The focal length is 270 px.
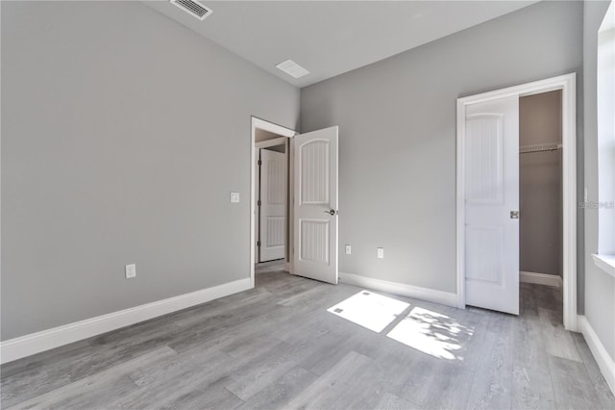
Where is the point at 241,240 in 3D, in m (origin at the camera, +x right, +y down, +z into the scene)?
(-0.81, 0.43, 3.36)

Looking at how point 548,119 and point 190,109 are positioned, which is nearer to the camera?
point 190,109

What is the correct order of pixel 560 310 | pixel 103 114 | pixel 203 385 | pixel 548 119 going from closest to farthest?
pixel 203 385
pixel 103 114
pixel 560 310
pixel 548 119

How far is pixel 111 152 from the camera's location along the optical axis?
229 centimetres

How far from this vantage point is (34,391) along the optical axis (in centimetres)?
153

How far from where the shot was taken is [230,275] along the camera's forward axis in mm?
3221

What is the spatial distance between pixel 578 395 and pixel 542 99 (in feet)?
11.9

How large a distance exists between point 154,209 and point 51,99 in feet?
3.53

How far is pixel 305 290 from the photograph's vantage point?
3.38 metres

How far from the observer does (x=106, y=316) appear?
2.24m

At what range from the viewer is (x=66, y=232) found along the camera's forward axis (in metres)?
2.06

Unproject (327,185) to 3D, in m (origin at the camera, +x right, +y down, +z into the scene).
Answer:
(0.27, -0.27, 3.67)

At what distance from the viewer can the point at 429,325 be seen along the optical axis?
93.3 inches

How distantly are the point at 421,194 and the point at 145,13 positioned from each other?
324 centimetres

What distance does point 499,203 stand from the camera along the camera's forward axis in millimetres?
2631

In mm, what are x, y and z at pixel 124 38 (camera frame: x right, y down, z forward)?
(-1578, -1429, 2350)

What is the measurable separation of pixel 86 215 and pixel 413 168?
314cm

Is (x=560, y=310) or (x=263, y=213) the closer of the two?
(x=560, y=310)

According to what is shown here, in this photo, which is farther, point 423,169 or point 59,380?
point 423,169

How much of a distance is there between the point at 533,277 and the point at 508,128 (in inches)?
92.0

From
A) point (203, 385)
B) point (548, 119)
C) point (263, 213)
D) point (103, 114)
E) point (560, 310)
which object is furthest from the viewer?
point (263, 213)

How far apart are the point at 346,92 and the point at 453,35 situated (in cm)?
134

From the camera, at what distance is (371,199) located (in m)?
3.45
